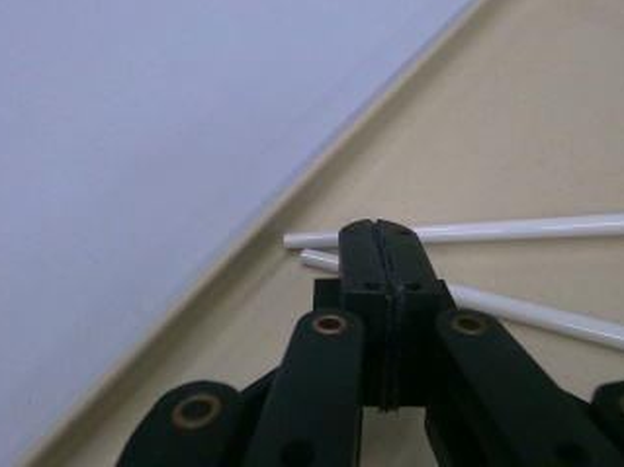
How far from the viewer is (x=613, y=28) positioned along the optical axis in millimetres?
152

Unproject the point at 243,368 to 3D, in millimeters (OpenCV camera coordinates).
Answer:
(-17, 33, 104)

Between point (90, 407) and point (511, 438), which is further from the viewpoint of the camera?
point (90, 407)

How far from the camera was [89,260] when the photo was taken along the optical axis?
4.86 inches

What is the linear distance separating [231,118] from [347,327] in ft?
0.34

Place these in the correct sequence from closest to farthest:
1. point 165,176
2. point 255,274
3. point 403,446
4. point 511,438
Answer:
point 511,438 < point 403,446 < point 255,274 < point 165,176

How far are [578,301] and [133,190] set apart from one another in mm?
131

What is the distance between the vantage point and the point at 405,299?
0.231 ft

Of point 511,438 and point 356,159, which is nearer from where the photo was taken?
point 511,438

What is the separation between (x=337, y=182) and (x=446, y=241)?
0.04 m

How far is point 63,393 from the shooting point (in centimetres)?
10.6

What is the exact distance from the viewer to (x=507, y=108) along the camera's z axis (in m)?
0.14

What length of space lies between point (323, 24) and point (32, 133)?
0.371ft

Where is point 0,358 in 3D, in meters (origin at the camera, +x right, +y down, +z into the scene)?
(-0.080, 0.032, 0.112)

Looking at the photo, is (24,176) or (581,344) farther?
(24,176)

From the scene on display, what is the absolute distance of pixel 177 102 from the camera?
15.1 cm

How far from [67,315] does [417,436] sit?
0.310 feet

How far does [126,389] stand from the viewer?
0.10 meters

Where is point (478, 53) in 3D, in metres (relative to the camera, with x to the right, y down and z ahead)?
(0.060, -0.065, 0.148)

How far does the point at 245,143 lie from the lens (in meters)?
0.14

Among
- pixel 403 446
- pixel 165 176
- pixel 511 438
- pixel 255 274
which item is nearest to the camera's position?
pixel 511 438

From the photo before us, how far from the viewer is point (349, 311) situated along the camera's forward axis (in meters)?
0.07

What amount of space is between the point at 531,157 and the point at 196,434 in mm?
122
